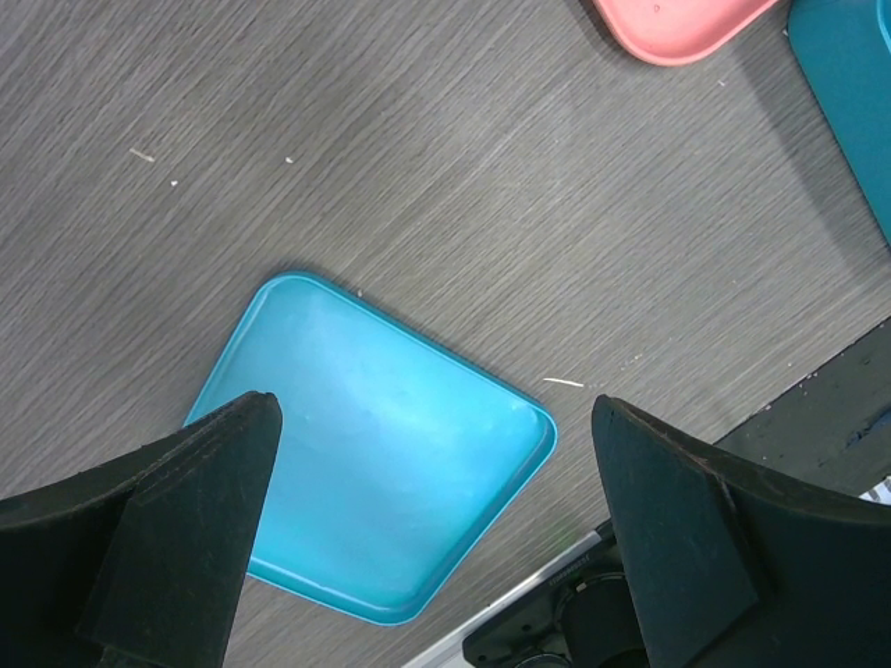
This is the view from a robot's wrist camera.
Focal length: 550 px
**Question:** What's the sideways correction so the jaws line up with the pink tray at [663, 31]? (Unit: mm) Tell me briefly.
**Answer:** About 103 millimeters to the right, I think.

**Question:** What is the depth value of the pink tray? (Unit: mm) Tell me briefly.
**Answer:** I'd estimate 244 millimeters.

